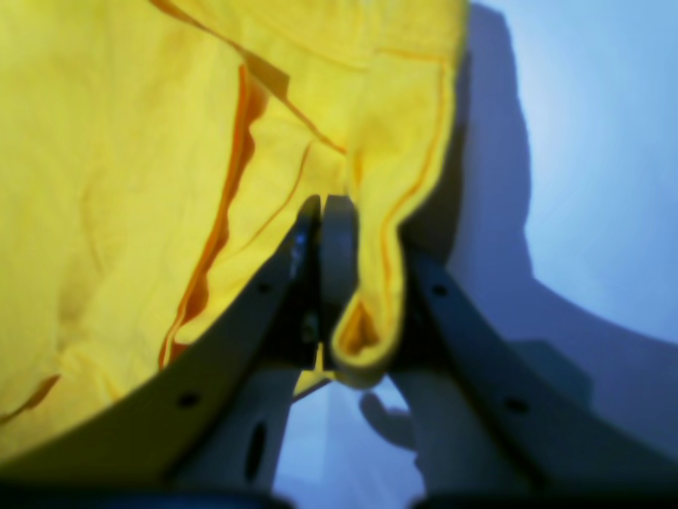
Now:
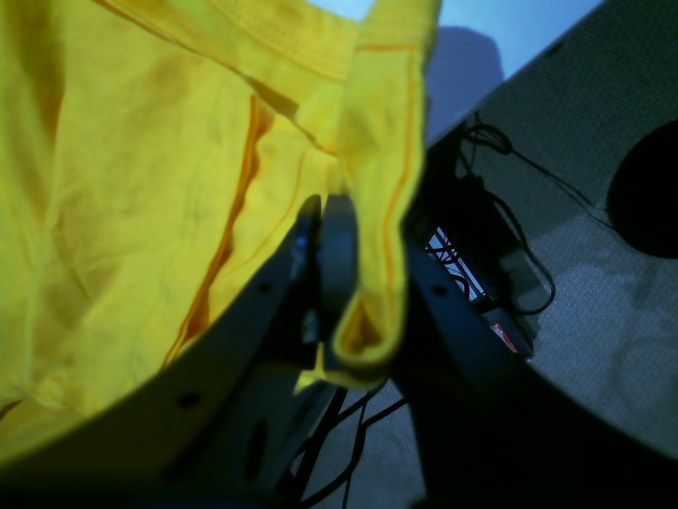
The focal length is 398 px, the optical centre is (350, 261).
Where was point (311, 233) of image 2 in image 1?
on the gripper
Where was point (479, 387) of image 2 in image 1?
on the gripper
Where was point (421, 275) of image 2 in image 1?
on the gripper
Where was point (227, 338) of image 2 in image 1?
on the gripper
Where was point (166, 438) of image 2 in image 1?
on the gripper
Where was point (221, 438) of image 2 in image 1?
on the gripper
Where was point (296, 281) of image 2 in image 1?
on the gripper
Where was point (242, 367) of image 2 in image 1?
on the gripper
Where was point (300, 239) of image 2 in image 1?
on the gripper
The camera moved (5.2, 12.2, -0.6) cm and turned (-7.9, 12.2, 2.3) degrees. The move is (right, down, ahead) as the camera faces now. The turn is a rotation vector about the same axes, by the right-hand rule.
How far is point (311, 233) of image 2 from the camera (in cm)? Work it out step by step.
In image 1: it moves with the camera, so can't triangulate
Depth by eye ≈ 9.8 cm
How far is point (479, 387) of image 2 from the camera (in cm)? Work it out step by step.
In image 1: it moves with the camera, so can't triangulate
Depth by eye ≈ 6.0 cm
